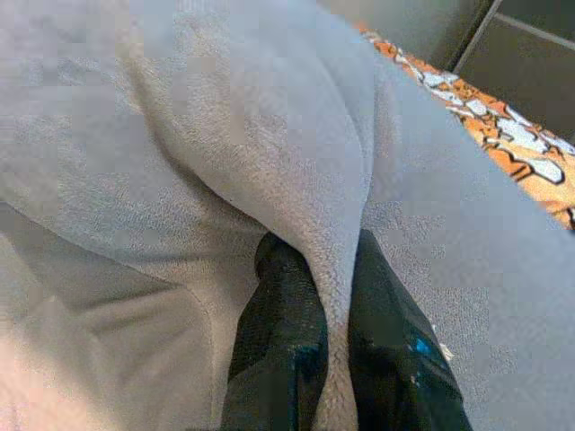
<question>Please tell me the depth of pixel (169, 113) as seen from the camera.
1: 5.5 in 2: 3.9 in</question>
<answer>2</answer>
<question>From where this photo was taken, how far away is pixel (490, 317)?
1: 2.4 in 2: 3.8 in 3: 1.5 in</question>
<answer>2</answer>
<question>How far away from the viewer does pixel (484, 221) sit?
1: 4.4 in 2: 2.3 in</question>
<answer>1</answer>
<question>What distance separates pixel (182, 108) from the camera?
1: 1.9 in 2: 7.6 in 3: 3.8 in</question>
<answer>3</answer>
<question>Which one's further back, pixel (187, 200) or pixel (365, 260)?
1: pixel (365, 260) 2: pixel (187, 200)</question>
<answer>2</answer>
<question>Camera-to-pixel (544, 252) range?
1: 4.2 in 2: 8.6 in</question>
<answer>1</answer>
